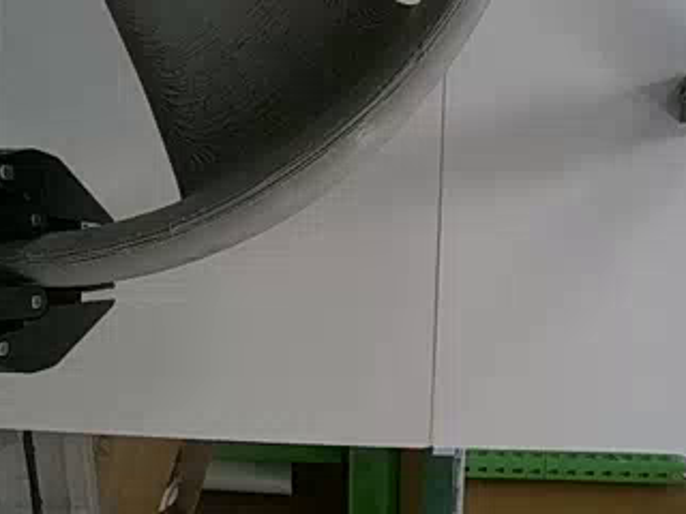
**Question:** Now find how far pixel (5, 37) is from pixel (612, 478). In centimeters, please.
**Answer:** 167.9 cm.

**Question:** Is pixel (612, 478) or is pixel (476, 339) the farther one from the camera?
**Answer:** Pixel (612, 478).

**Question:** distance from pixel (519, 461) to pixel (196, 474), in centimeters?
**Answer:** 93.9 cm.

**Question:** Between pixel (605, 405) and pixel (196, 474), what's closest to the camera?
**Answer:** Pixel (605, 405).

**Question:** Depth estimate for pixel (146, 382), please. In centimeters, please.
**Answer:** 40.2 cm.

**Question:** Estimate depth: pixel (5, 37). In centimeters, please.
**Answer:** 36.3 cm.

**Question:** distance camera pixel (519, 461)
In centimeters, please.
**Answer:** 137.7 cm.

**Question:** If I drew a straight line from pixel (605, 405) to pixel (146, 382), how long would it be, in centimeters?
**Answer:** 40.2 cm.

